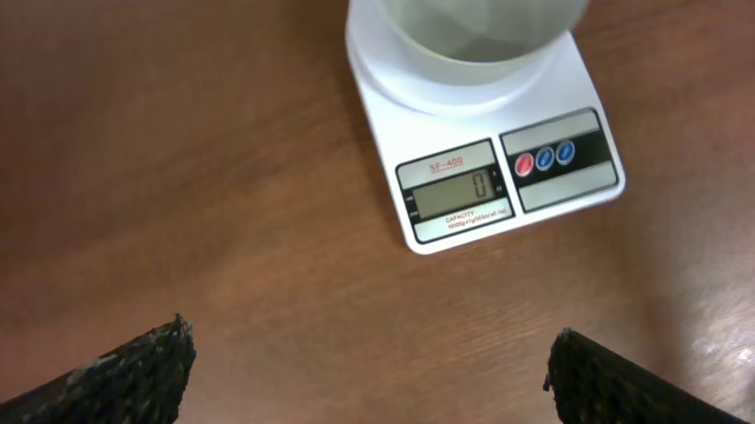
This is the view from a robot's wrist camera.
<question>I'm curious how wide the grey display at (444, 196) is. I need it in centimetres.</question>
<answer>2.0 cm</answer>
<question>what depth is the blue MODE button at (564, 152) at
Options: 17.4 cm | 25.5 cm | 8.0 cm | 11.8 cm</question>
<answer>25.5 cm</answer>
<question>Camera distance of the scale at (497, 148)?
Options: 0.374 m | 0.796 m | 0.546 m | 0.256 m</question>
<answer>0.256 m</answer>
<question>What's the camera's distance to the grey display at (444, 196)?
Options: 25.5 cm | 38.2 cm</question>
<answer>25.5 cm</answer>
